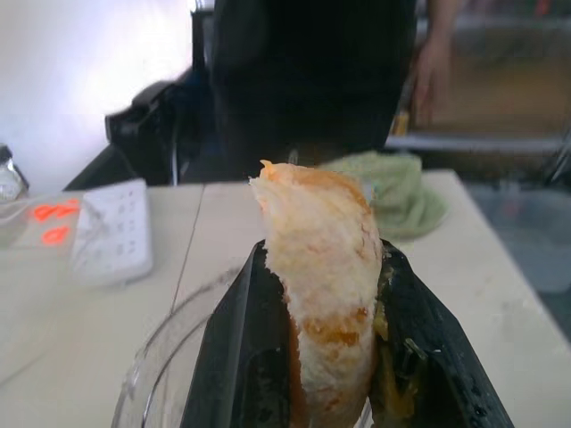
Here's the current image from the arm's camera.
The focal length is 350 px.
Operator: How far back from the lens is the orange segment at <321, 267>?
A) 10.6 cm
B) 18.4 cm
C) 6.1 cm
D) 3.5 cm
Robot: C) 6.1 cm
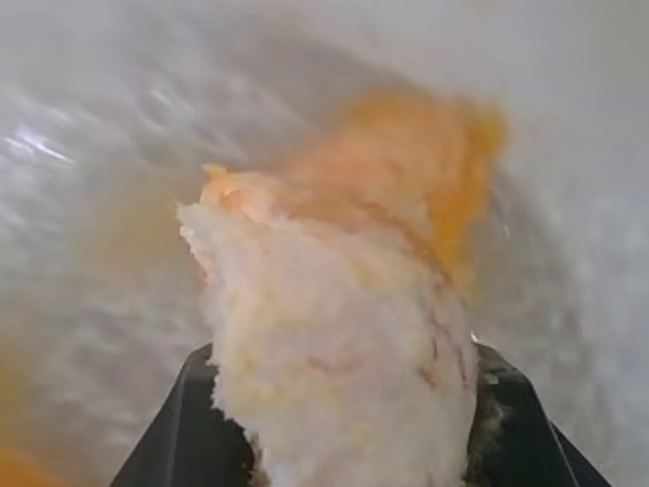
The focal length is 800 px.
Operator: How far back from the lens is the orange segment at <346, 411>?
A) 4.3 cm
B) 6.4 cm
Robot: B) 6.4 cm
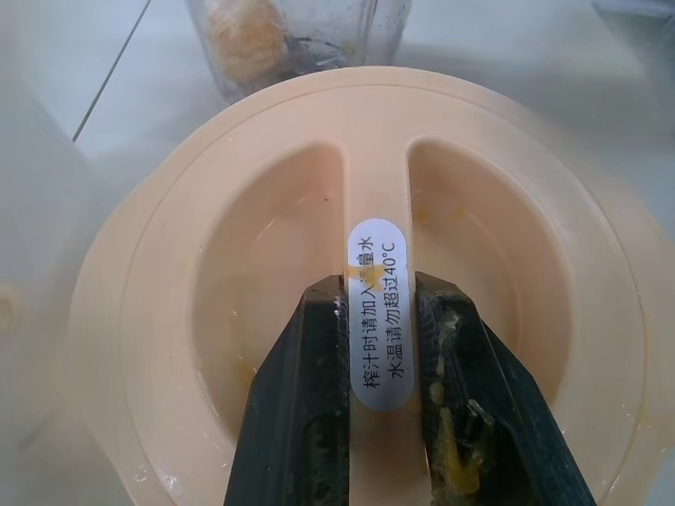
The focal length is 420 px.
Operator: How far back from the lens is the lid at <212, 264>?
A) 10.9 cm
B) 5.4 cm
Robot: A) 10.9 cm
